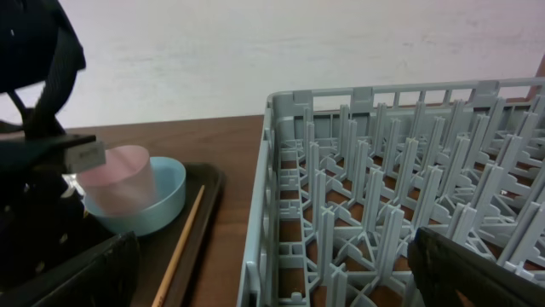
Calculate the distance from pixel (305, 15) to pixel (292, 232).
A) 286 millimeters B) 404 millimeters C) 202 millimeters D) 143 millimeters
B
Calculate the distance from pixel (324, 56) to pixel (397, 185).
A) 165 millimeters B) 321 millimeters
B
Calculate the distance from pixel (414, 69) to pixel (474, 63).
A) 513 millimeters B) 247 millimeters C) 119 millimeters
C
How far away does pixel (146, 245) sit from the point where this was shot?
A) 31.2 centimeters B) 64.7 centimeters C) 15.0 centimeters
A
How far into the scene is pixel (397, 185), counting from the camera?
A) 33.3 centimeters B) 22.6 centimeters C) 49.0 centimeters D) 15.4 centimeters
A
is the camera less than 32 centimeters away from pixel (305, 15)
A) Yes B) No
B
